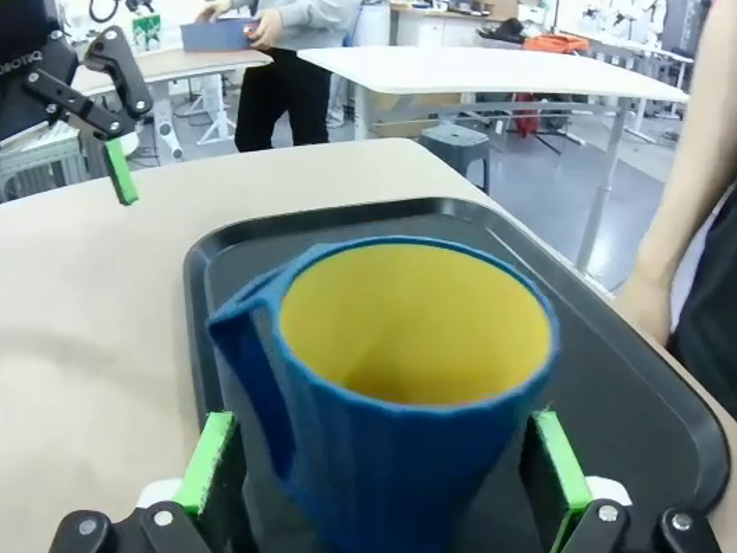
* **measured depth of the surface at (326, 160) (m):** 0.560
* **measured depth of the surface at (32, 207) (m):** 0.479
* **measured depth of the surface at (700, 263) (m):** 0.348
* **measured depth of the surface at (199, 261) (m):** 0.357
